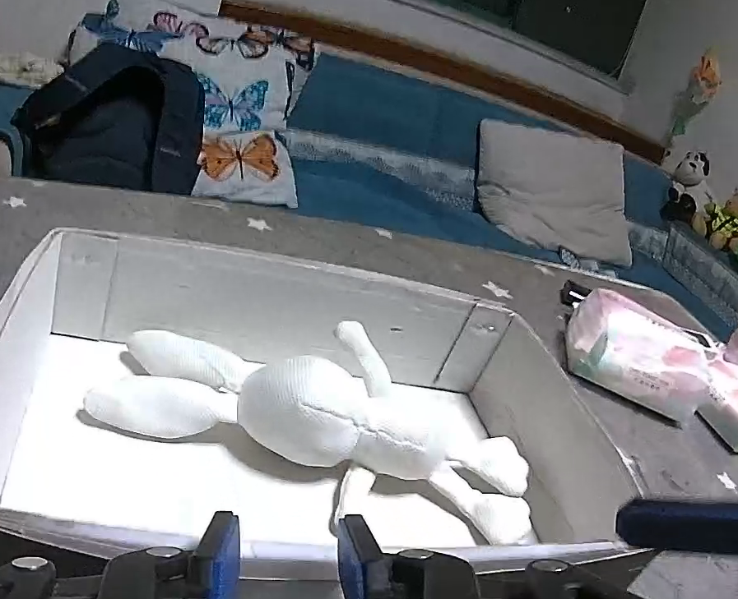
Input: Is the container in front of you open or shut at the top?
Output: Open
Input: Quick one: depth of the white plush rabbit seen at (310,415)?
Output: Estimated at 10 in.
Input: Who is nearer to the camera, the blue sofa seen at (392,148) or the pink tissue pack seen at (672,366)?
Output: The pink tissue pack is in front.
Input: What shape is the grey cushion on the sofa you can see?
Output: It is roughly square with soft corners.
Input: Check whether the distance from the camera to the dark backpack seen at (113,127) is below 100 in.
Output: yes
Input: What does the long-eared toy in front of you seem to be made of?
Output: Ribbed white fabric
